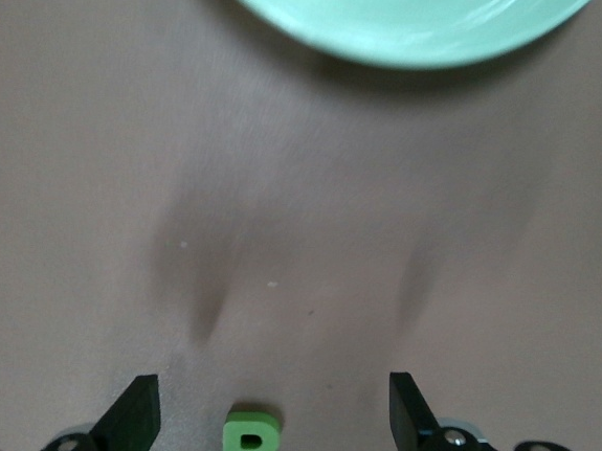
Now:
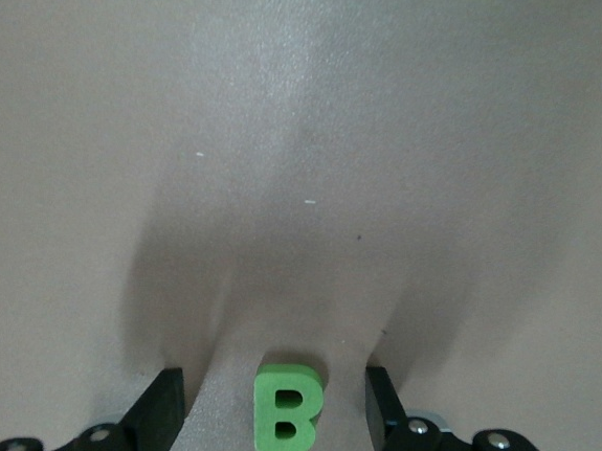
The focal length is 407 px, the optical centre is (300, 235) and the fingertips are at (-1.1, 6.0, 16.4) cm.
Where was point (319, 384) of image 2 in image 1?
[276, 430]
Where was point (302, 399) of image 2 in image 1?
[261, 441]
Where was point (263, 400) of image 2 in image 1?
[230, 443]
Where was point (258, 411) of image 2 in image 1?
out of view
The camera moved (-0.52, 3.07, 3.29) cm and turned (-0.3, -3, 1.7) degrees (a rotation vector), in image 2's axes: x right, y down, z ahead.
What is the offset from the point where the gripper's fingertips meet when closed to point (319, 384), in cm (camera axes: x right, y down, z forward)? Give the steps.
Same point in image 1: (276, 430)
Lens distortion: small
Corrected for the turn = (276, 430) rotated by (0.3, 3, -1.7) degrees = (303, 427)
Parallax in y = 427 - 384 = 43 px
Pixels from centre = 427 - 235 = 192 px
Depth = (focal length × move down - pixels from centre × move ahead) / parallax = (407 × 3.07 - 192 × 3.29) / 43 = (1249.49 - 631.68) / 43 = 617.81 / 43 = 14.4 cm
Right of the camera = (x - centre x) × depth / focal length = (319 - 300) × 14.4 / 407 = 0.7 cm
Down from the camera = (y - centre y) × depth / focal length = (384 - 235) × 14.4 / 407 = 5.3 cm
From the fingertips = (right, down, depth) - fingertips = (0.7, 5.3, 14.4) - (-1.1, 6.0, 16.4) = (1.8, -0.7, -2.0) cm
Would the fingertips close on that exact spot? yes
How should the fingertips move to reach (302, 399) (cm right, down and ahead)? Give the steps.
Same point in image 1: (261, 441)
Lens distortion: small
Corrected for the turn = (261, 441) rotated by (0.3, 3, -1.7) degrees = (289, 438)
Parallax in y = 438 - 399 = 39 px
Pixels from centre = 438 - 235 = 203 px
Depth = (focal length × move down - pixels from centre × move ahead) / parallax = (407 × 3.07 - 203 × 3.29) / 39 = (1249.49 - 667.87) / 39 = 581.62 / 39 = 14.9 cm
Right of the camera = (x - centre x) × depth / focal length = (302 - 300) × 14.9 / 407 = 0.1 cm
Down from the camera = (y - centre y) × depth / focal length = (399 - 235) × 14.9 / 407 = 6.0 cm
From the fingertips = (right, down, depth) - fingertips = (0.1, 6.0, 14.9) - (-1.1, 6.0, 16.4) = (1.2, 0.0, -1.5) cm
Would the fingertips close on that exact spot? yes
